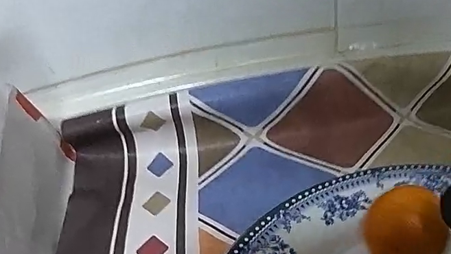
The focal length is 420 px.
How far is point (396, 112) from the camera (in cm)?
29.3
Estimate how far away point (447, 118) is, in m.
0.291
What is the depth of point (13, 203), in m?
0.181
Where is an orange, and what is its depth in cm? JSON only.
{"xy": [406, 232], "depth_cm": 17.4}
